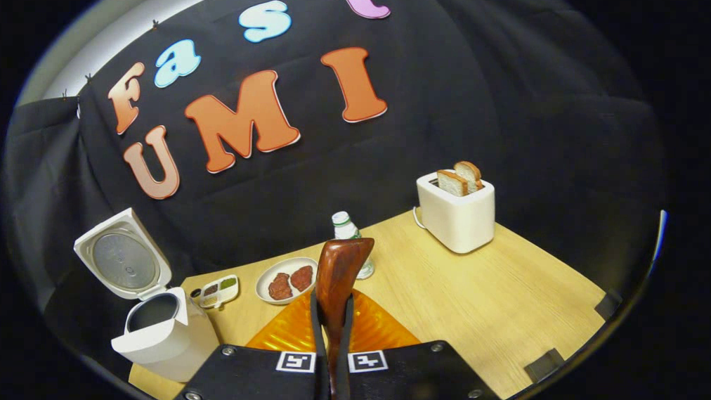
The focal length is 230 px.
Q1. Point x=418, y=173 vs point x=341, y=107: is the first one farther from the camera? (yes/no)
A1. Yes.

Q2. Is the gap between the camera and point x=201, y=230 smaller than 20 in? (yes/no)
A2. No.

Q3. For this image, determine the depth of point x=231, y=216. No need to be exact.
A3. 29 in.

